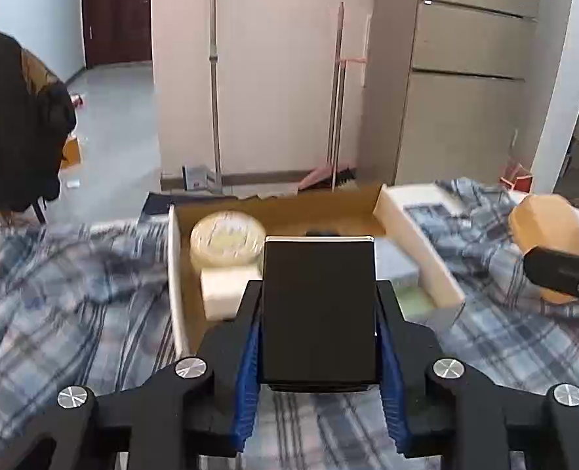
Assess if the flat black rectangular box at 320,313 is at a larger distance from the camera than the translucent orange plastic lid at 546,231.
no
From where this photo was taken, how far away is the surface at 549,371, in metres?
Looks like 0.301 metres.
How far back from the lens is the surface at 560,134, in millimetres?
The depth is 1585 millimetres.
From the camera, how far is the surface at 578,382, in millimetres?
It's roughly 284 millimetres from the lens.
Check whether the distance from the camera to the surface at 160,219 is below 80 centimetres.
yes
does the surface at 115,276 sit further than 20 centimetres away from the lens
yes
